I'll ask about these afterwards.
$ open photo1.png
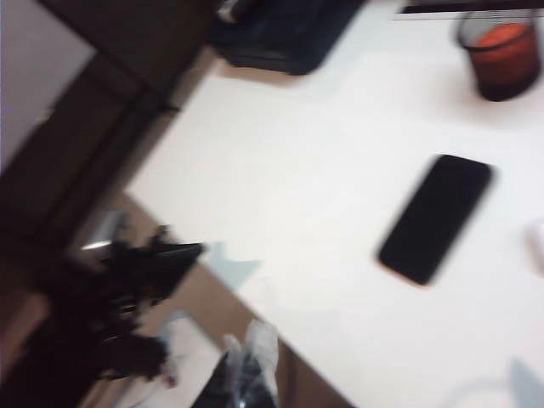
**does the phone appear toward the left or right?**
right

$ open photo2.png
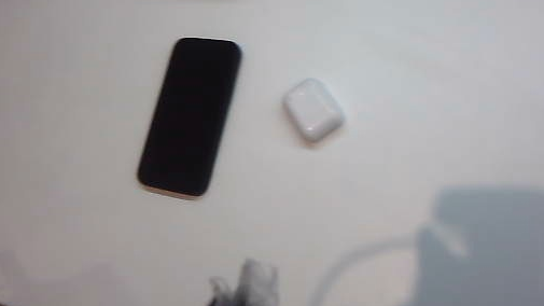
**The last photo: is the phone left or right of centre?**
left

